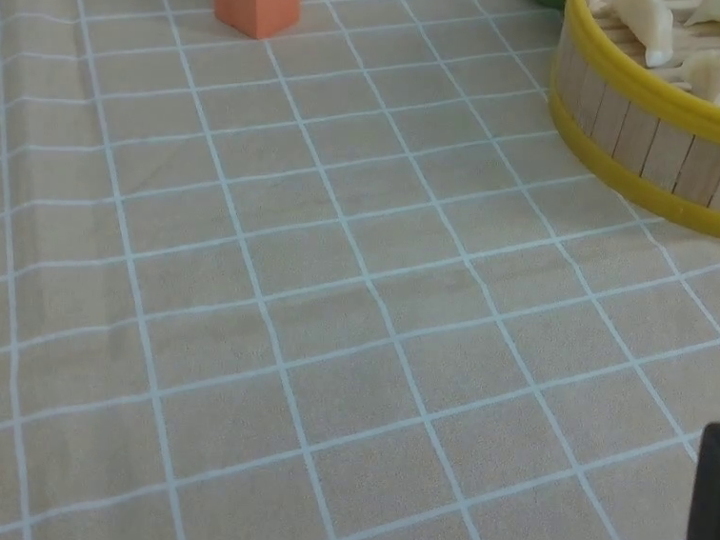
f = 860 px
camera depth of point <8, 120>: 45.1 centimetres
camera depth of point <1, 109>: 45.9 centimetres
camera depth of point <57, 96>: 46.8 centimetres
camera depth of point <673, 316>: 37.7 centimetres
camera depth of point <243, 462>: 32.1 centimetres
